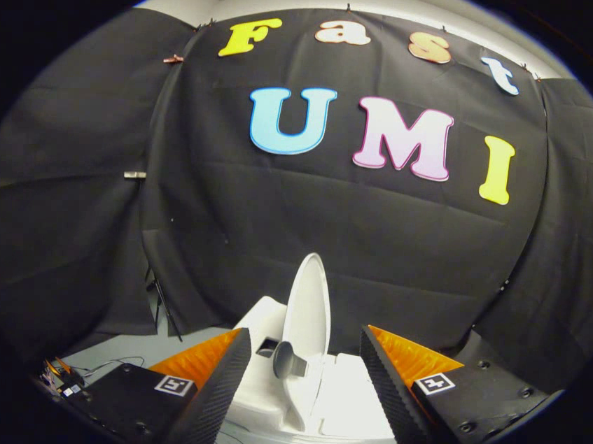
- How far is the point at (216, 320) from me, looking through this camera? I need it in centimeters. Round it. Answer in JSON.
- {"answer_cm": 136}
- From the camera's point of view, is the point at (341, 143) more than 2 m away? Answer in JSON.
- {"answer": false}
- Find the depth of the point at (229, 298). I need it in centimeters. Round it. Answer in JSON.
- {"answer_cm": 115}
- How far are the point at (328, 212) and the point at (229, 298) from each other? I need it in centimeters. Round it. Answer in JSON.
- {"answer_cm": 79}
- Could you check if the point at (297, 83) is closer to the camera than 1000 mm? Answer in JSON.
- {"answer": true}
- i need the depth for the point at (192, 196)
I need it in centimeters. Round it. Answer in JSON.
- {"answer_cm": 100}
